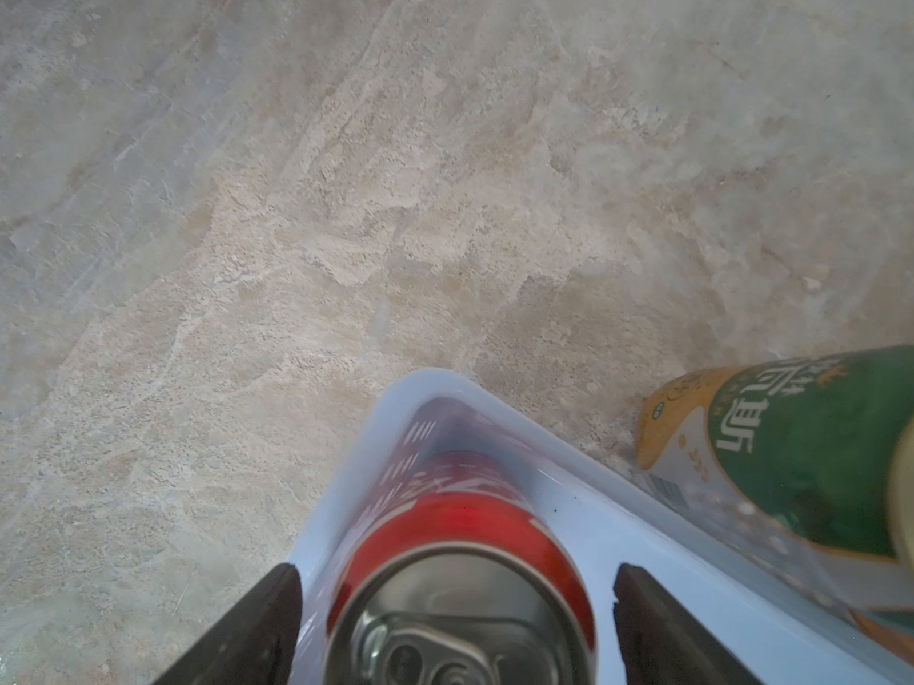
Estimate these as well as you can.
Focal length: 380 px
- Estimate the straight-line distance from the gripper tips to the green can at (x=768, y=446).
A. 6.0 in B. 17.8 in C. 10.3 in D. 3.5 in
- D. 3.5 in
